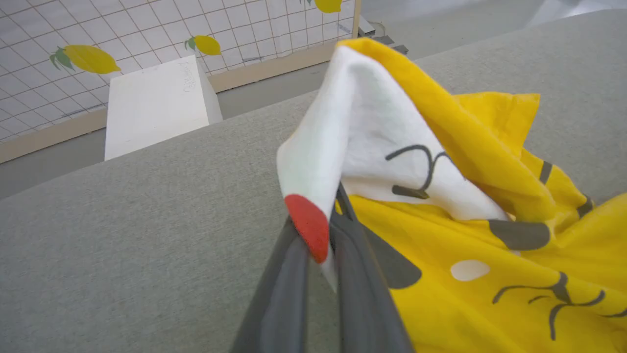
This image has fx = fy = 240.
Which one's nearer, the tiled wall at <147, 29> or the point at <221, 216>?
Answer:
The point at <221, 216> is nearer the lens.
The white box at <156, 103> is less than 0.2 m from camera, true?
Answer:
no
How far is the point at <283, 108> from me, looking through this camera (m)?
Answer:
I'd estimate 0.241 m.
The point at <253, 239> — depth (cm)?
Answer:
Roughly 16.4 cm from the viewpoint.
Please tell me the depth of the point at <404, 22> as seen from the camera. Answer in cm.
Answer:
Estimated at 87.8 cm.
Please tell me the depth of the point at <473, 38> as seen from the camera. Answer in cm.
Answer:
The camera is 82.5 cm from the point at <473, 38>.
